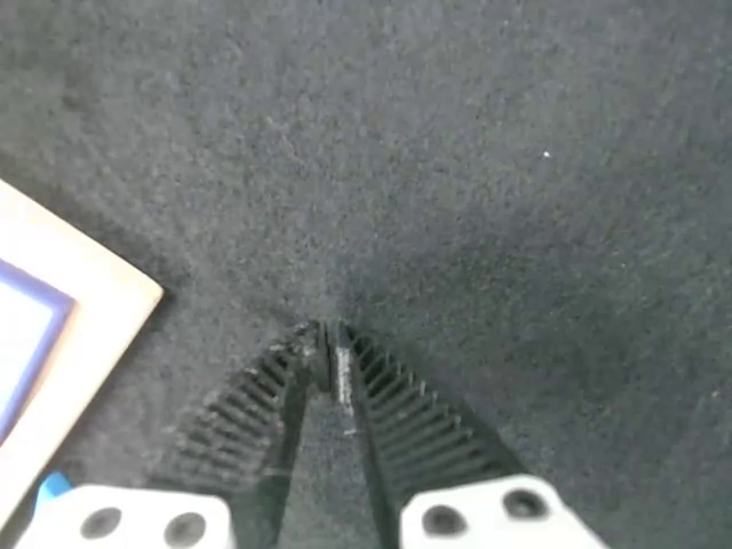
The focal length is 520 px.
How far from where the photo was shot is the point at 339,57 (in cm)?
11.4

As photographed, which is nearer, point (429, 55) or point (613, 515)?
point (429, 55)

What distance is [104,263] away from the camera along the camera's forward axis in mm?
120

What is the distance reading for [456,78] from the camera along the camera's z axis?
11.5 cm

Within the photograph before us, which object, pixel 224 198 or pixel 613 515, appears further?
pixel 613 515

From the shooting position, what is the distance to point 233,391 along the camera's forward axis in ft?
0.334

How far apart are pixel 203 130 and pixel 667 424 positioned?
139mm

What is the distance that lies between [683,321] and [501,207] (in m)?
0.055

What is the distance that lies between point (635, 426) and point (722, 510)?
0.132 feet

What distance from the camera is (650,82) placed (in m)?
0.115

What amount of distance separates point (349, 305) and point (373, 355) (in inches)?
0.74

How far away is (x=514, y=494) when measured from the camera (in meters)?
0.078

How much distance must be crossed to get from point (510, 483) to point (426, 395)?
2.6 centimetres

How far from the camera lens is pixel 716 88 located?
11.5cm

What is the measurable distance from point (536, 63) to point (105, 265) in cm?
10.7

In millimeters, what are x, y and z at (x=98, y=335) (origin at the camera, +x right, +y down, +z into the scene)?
(-61, 16, 123)

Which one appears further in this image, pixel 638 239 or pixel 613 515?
pixel 613 515

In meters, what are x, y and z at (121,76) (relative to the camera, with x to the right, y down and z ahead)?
(-0.053, -0.042, 0.116)

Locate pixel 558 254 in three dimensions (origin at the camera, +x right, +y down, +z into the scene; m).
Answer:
(0.048, -0.003, 0.126)

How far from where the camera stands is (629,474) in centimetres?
14.2

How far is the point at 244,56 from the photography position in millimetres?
114
